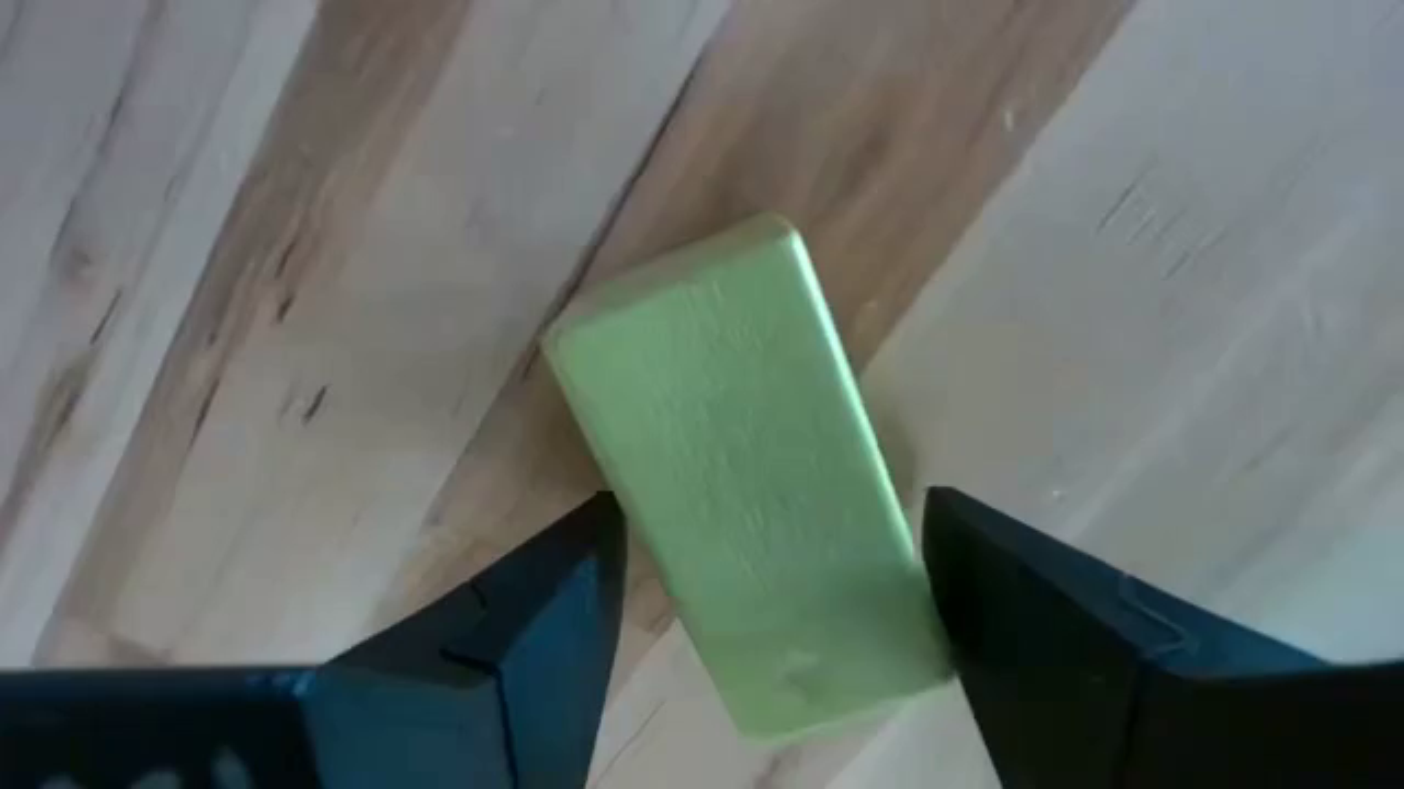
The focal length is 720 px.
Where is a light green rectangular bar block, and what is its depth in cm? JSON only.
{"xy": [746, 557], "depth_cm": 9.0}
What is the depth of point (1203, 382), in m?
0.111
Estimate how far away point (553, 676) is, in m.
0.071
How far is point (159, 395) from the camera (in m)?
0.108
